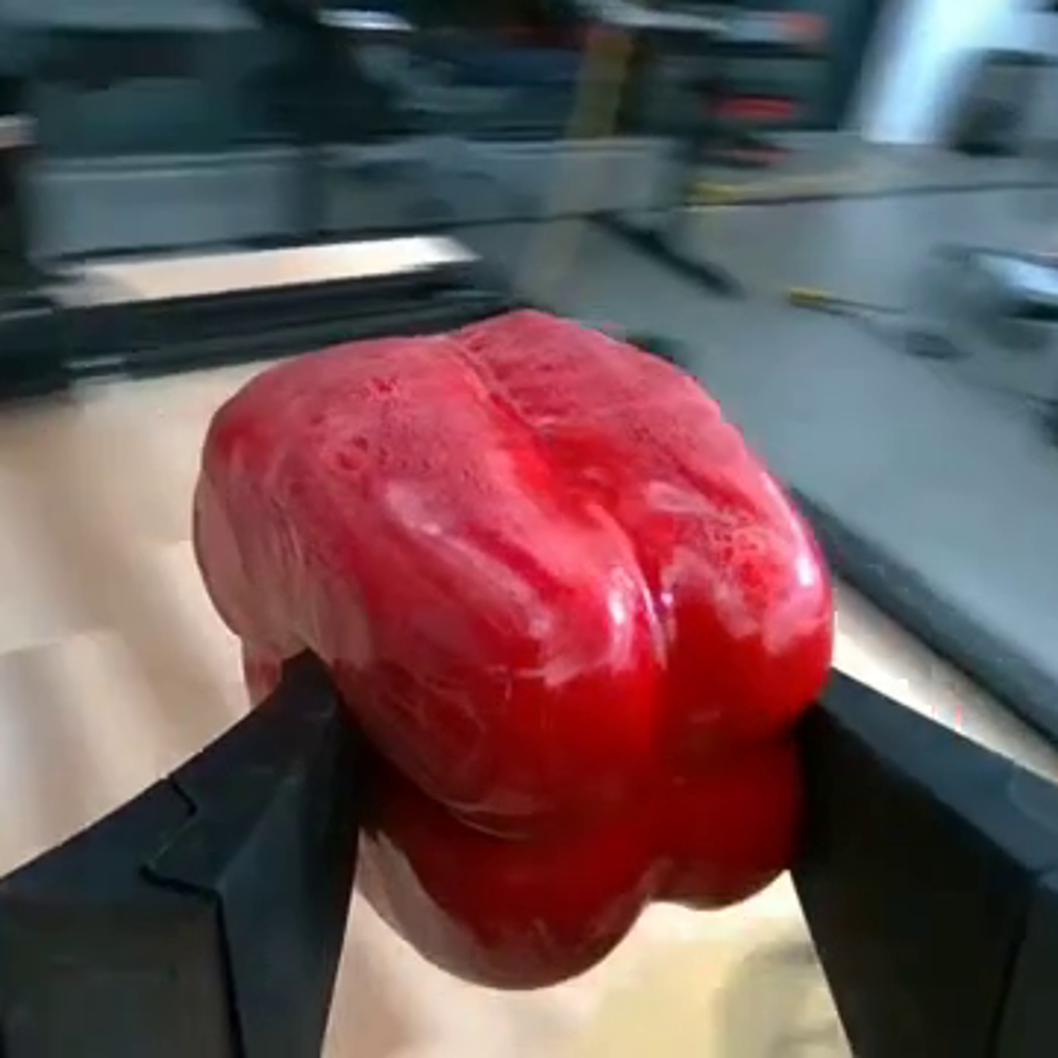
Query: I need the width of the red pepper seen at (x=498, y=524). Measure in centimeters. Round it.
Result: 5
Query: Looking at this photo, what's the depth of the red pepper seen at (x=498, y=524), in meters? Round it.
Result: 0.09
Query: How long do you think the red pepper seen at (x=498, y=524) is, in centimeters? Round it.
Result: 7
